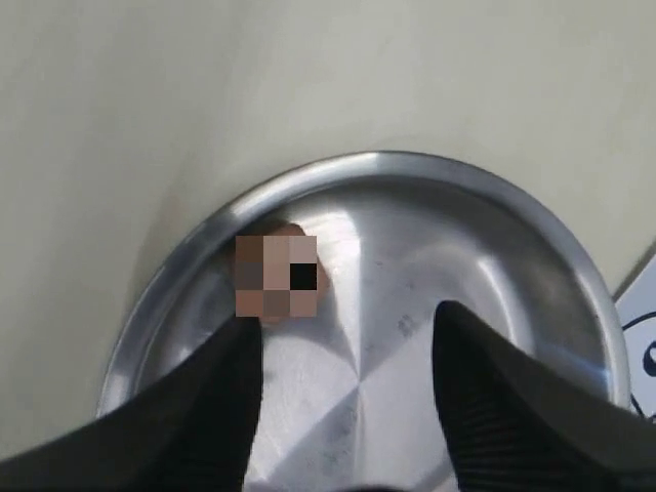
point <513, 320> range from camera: 21.5 cm.
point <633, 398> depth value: 24.3 cm.
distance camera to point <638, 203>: 23.8 cm.
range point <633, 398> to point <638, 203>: 9.3 cm.
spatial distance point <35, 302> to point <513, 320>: 18.7 cm.
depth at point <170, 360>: 18.9 cm.
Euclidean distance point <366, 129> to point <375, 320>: 7.9 cm.
